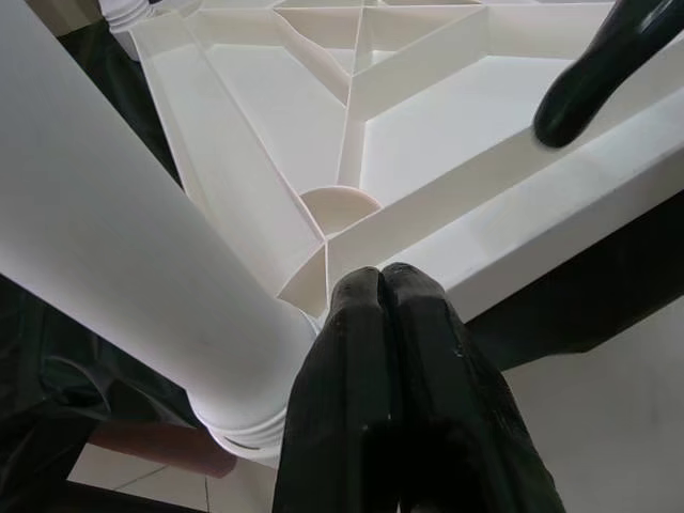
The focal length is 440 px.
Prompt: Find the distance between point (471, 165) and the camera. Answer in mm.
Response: About 182 millimetres

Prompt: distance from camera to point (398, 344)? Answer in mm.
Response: About 67 millimetres

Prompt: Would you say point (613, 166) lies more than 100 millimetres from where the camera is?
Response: Yes

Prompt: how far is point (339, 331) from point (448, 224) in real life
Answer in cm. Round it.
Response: About 14 centimetres

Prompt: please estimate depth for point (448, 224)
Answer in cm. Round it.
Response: About 20 centimetres

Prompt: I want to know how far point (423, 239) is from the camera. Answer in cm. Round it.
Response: About 20 centimetres

